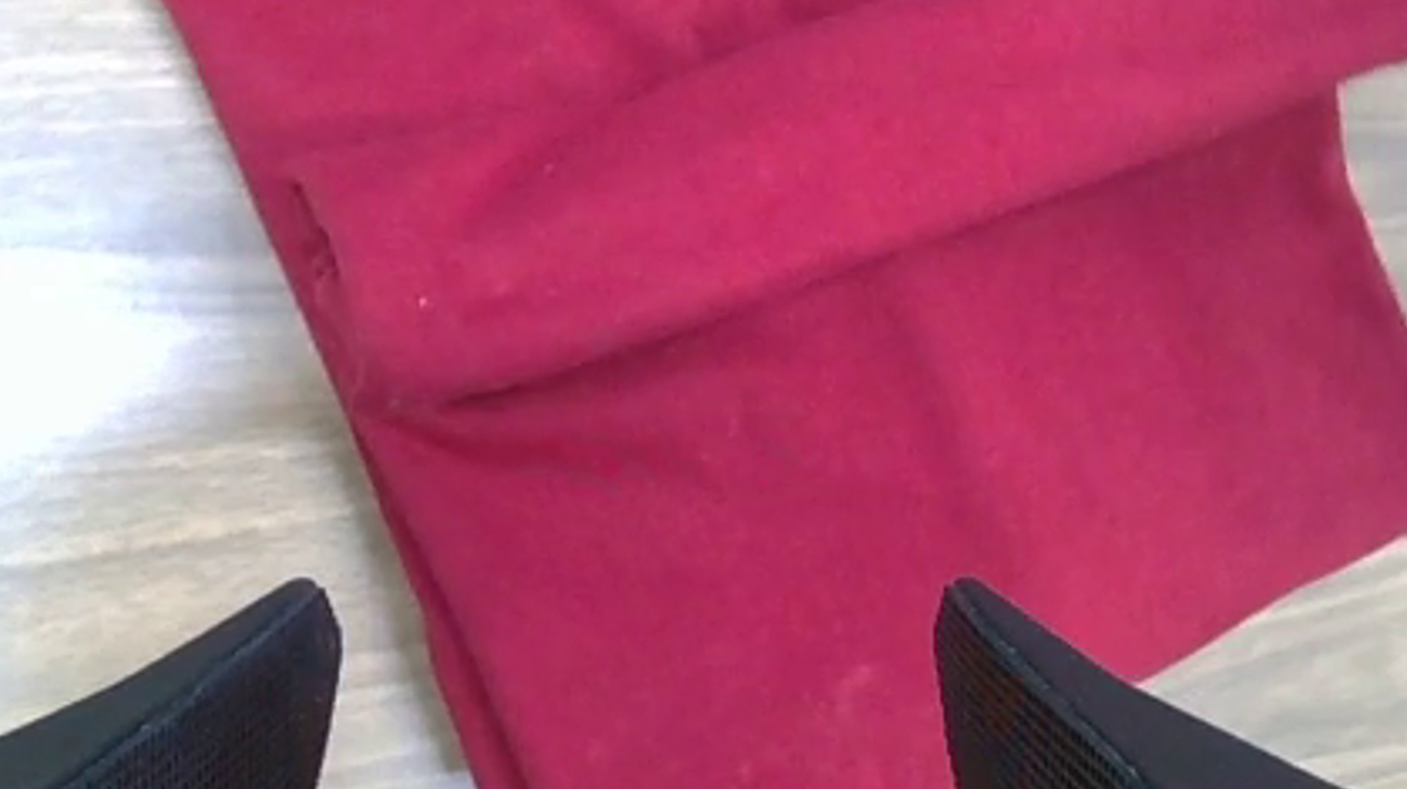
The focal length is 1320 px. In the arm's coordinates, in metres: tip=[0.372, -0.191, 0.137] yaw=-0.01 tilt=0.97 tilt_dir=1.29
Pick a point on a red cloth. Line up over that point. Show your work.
Red cloth: at (784, 139)
Spot straight below the gripper: (446, 551)
Error right in the image ≈ 0.060 m
Error up in the image ≈ 0.079 m
Image right, in the arm's axes = (cos(yaw), sin(yaw)) = (cos(-0.01), sin(-0.01)) = (1.000, -0.010)
Image up, in the arm's axes = (-sin(yaw), cos(yaw)) = (0.010, 1.000)
Move = error right * image right + error up * image up = 0.060 * (1.000, -0.010) + 0.079 * (0.010, 1.000) = (0.061, 0.078) m
Goal = tip + move = (0.372, -0.191) + (0.061, 0.078) = (0.433, -0.113) m
Length of the move = sqrt(0.061^2 + 0.078^2) = 0.099 m
Lined up already (within 0.02 m)? 0.099 >= 0.02, so no
